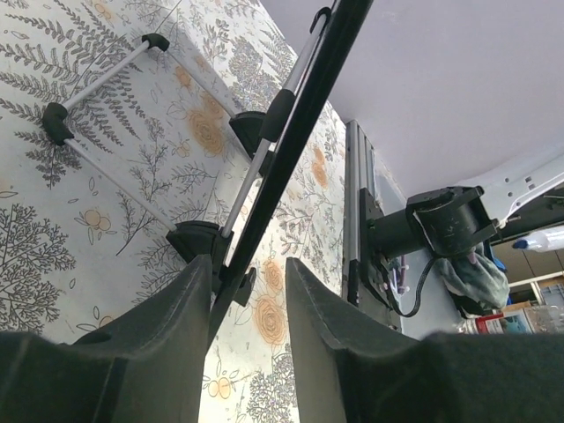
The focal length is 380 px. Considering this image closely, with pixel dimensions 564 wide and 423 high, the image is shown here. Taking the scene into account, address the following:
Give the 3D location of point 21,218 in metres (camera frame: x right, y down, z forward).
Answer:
(-0.127, 0.003, 0.175)

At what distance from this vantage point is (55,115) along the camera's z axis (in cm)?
20.5

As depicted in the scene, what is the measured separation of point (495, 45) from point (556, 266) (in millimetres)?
4711

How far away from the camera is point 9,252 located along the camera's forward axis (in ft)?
0.541

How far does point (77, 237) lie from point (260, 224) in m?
0.135

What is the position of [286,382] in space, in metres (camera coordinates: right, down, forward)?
(0.003, 0.134, 0.295)

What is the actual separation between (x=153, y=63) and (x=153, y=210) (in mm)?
147

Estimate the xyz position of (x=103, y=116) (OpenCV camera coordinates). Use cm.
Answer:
(-11.9, -6.3, 24.4)

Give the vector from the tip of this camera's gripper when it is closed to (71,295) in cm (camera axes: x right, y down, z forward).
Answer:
(-9.3, 2.2, 3.3)

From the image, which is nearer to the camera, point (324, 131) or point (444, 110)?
point (324, 131)

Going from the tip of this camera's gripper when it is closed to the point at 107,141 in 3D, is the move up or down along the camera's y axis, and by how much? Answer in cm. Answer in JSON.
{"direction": "up", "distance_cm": 6.6}

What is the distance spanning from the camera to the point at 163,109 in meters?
0.298

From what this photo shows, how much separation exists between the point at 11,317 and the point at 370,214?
511mm

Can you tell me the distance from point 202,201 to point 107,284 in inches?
4.34

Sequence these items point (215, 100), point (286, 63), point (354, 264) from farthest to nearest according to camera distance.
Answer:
point (286, 63), point (354, 264), point (215, 100)

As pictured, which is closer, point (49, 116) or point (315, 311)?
point (315, 311)

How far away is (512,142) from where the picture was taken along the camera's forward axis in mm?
783

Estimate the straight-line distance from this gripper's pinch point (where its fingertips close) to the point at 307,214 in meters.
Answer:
0.298

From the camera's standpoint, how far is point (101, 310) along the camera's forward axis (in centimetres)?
19.1

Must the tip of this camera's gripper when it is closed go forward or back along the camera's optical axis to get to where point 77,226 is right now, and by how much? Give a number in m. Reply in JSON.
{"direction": "forward", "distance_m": 0.049}

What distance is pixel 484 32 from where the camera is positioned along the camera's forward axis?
660 millimetres

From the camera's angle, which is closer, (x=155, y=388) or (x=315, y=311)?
(x=155, y=388)

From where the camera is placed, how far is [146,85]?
0.292 meters

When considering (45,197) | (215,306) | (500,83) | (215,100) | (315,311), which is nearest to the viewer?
(315,311)

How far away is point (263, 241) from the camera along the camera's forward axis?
1.132ft

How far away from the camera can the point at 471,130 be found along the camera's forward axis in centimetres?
77.7

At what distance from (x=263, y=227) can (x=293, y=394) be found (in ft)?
0.756
